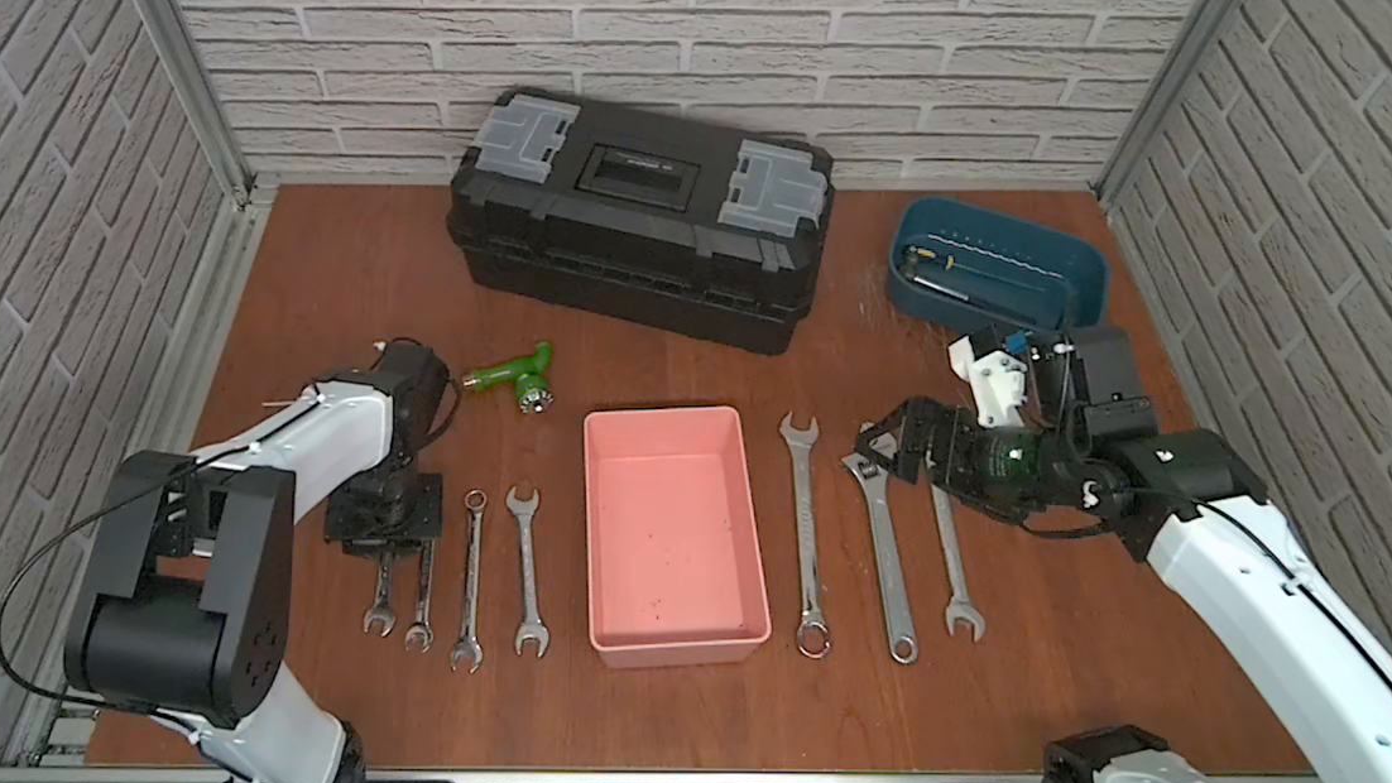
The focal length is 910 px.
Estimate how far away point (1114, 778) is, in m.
0.634
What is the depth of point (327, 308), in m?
1.102
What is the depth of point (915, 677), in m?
0.839
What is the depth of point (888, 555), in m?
0.903
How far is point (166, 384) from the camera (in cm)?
108.3
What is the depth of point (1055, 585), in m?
0.894
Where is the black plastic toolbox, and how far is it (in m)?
(564, 203), 0.972 m
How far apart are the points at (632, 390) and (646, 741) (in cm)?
35.8
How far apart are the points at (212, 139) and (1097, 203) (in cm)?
117.9
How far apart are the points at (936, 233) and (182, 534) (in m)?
0.936
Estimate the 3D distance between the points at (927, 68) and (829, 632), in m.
0.675
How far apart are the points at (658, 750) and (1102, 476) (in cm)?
46.1
